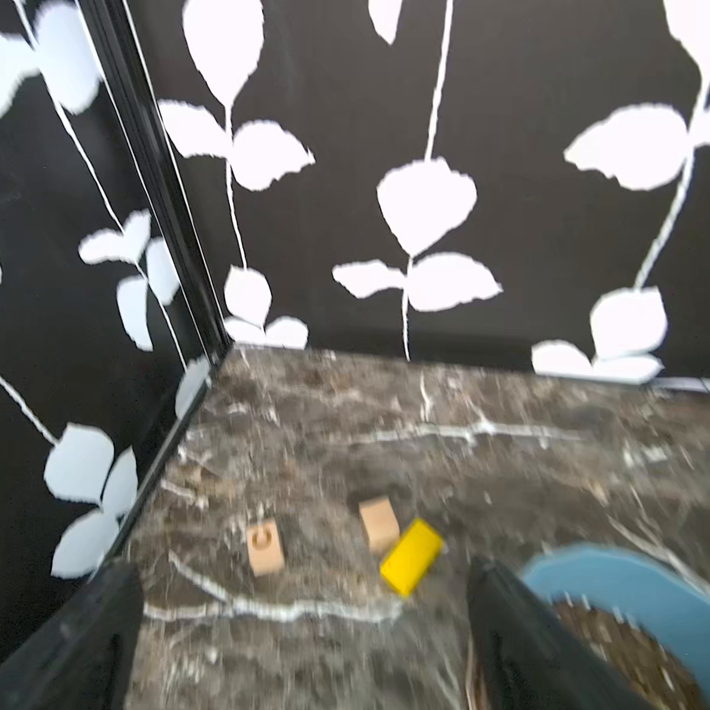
Straight-line range from the fingertips to the yellow block near (x=410, y=557): 309 millimeters.
